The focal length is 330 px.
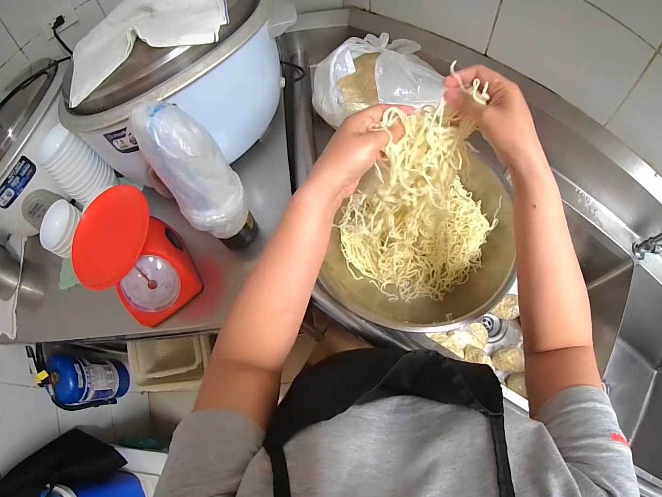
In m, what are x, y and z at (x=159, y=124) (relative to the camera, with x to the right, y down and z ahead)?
(-0.173, -0.123, 0.284)

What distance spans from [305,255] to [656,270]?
82.7cm

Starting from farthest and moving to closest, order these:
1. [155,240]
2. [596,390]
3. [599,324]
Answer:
[599,324], [155,240], [596,390]

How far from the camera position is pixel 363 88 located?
0.683 meters

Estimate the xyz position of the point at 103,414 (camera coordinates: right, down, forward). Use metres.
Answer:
(-0.920, 0.642, 0.966)

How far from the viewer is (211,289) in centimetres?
55.2

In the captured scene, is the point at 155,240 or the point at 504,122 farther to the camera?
the point at 155,240

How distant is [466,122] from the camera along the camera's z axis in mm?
328

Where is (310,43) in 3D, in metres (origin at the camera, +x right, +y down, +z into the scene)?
(-0.063, -0.544, 0.764)

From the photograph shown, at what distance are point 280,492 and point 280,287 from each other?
0.619 feet

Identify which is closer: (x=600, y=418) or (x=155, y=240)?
(x=600, y=418)

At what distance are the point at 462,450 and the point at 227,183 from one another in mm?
396

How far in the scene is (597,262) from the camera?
66.3cm

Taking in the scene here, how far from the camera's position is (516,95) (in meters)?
0.261

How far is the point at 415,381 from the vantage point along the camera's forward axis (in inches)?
11.51

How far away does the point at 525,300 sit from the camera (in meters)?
0.310

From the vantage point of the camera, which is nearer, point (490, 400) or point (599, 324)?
point (490, 400)

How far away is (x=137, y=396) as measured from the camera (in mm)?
1184

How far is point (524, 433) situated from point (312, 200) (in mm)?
285

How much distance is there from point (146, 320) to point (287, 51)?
0.726m

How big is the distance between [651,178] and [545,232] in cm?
50.7

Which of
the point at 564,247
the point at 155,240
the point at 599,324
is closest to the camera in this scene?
the point at 564,247

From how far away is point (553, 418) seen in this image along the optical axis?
8.81 inches
